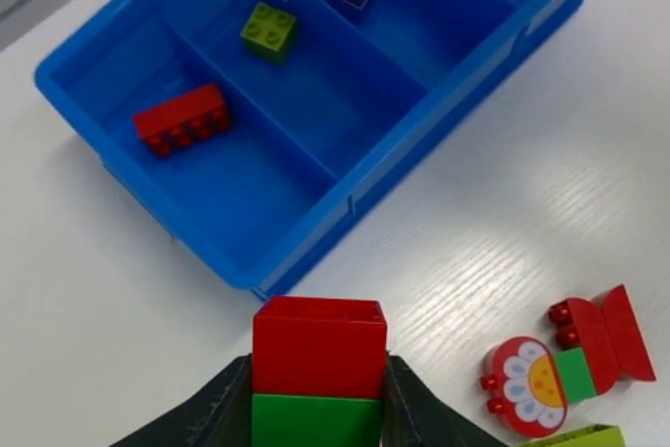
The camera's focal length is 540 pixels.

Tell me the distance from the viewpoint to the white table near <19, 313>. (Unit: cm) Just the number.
39.2
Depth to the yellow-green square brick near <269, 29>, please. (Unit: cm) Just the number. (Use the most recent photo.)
39.4
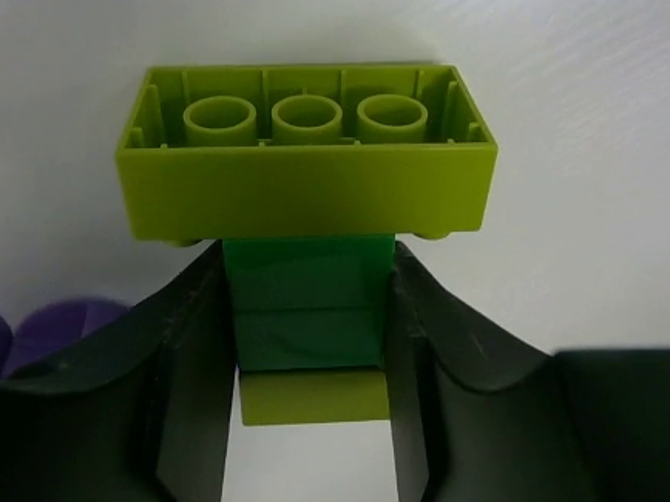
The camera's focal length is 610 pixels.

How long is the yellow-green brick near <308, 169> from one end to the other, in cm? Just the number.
6.2
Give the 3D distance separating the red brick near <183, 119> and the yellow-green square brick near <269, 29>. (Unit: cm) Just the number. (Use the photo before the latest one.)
9.5
